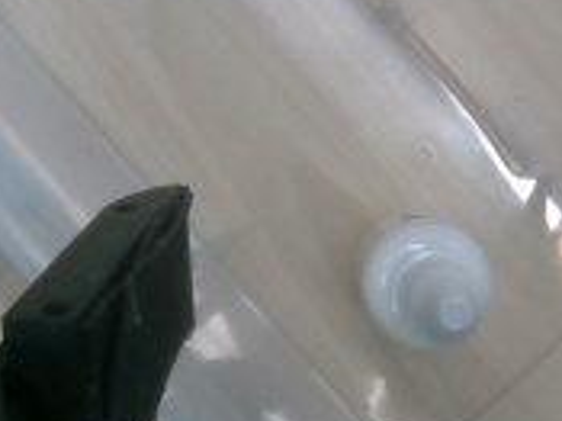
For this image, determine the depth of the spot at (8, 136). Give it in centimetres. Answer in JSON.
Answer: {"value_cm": 21.7}
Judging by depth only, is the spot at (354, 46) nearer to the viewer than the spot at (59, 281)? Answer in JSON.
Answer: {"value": false}
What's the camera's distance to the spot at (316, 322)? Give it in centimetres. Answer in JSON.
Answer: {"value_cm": 21.9}
